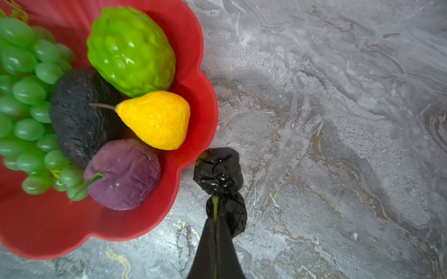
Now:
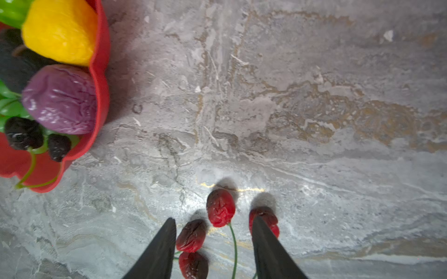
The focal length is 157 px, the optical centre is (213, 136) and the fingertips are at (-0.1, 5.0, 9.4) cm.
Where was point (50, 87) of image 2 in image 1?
[131, 172]
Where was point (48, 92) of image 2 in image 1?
[128, 177]
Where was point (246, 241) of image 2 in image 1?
out of view
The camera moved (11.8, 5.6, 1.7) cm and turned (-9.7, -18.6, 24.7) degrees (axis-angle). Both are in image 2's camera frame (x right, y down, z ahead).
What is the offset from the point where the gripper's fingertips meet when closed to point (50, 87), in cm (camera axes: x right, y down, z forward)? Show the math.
In image 1: (131, 172)
Lens distortion: small
Without the rotation = (131, 172) rotated by (9.7, 18.6, -24.7) degrees = (202, 160)
Disparity in x = 202 - 50 = 152 px
Pixels from centre = 202 - 213 = -11 px
Depth = (focal length × move right - pixels from centre × move ahead) / disparity = (157 × 11.8 - (-11) × 1.7) / 152 = (1852.6 - (-18.7)) / 152 = 1871.3 / 152 = 12.3 cm
Right of the camera ≈ -12.8 cm
Down from the camera ≈ -3.6 cm
Offset = (right, down, depth) - fingertips = (-12.8, -3.6, 12.3) - (-0.1, 5.0, 9.4) = (-12.7, -8.6, 2.9) cm
Would closing now pinch that exact spot? no
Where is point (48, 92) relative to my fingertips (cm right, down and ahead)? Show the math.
In image 1: (128, 177)
Lens distortion: small
Without the rotation = (128, 177) rotated by (9.7, 18.6, -24.7) degrees = (202, 165)
Disparity in x = 202 - 48 = 154 px
Pixels from centre = 202 - 213 = -11 px
Depth = (focal length × move right - pixels from centre × move ahead) / disparity = (157 × 11.8 - (-11) × 1.7) / 154 = (1852.6 - (-18.7)) / 154 = 1871.3 / 154 = 12.2 cm
Right of the camera ≈ -12.9 cm
Down from the camera ≈ -3.2 cm
Offset = (right, down, depth) - fingertips = (-12.9, -3.2, 12.2) - (-0.1, 5.0, 9.4) = (-12.8, -8.2, 2.8) cm
Would closing now pinch that exact spot? no
